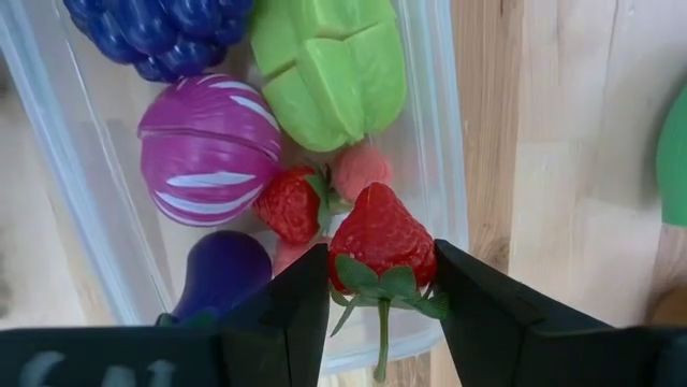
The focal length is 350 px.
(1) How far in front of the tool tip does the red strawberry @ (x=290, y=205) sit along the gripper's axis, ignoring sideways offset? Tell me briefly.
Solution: Around 2.7 cm forward.
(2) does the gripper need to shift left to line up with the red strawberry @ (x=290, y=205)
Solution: Yep
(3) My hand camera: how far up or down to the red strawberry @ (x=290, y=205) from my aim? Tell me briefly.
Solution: Looks like 0.7 cm up.
